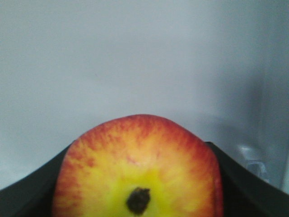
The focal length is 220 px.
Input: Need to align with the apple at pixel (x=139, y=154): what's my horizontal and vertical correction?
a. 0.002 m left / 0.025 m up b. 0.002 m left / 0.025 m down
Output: a
